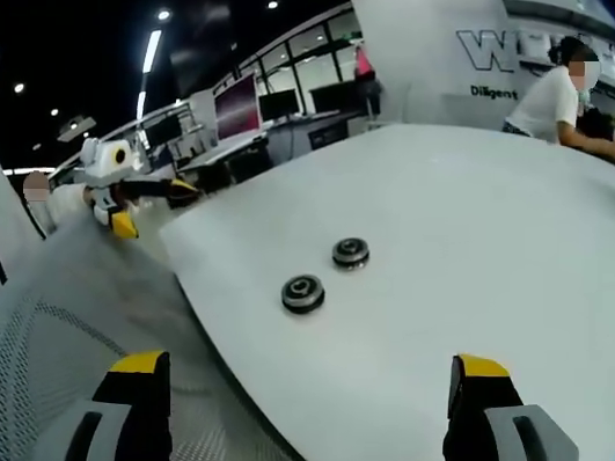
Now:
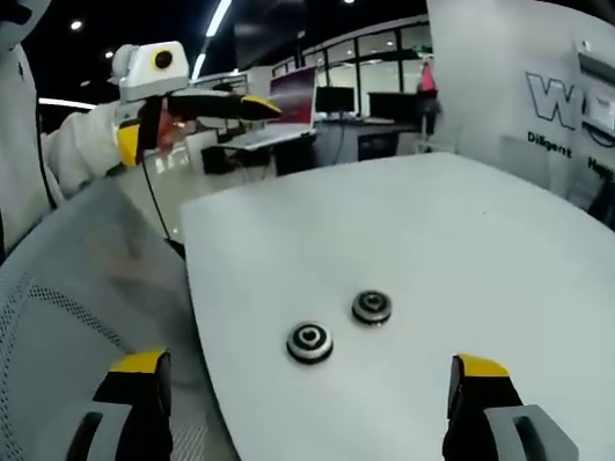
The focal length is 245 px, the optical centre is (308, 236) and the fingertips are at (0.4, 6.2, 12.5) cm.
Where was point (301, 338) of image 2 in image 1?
[293, 290]
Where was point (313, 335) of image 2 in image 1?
[303, 285]
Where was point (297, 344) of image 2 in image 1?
[290, 296]
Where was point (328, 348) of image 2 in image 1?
[319, 294]
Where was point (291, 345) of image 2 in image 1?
[285, 298]
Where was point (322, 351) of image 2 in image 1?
[315, 297]
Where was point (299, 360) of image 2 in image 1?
[294, 311]
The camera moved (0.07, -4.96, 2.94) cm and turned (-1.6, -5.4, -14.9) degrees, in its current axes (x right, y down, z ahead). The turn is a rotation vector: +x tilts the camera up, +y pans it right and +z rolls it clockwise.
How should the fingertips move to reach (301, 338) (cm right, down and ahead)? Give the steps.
Same point in image 1: (293, 290)
Lens distortion: too large to triangulate
Depth by eye ≈ 21.0 cm
Right of the camera ≈ -0.7 cm
Down from the camera ≈ 9.3 cm
From the fingertips = (right, down, depth) - fingertips = (-0.7, 9.3, 21.0) - (0.4, 6.2, 12.5) = (-1.1, 3.1, 8.5) cm
Would closing now pinch that exact spot? no
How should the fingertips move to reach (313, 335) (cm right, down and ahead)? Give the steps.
Same point in image 1: (303, 285)
Lens distortion: too large to triangulate
Depth by eye ≈ 21.6 cm
Right of the camera ≈ 0.4 cm
Down from the camera ≈ 9.2 cm
From the fingertips = (right, down, depth) - fingertips = (0.4, 9.2, 21.6) - (0.4, 6.2, 12.5) = (0.0, 3.0, 9.1) cm
Would closing now pinch that exact spot? no
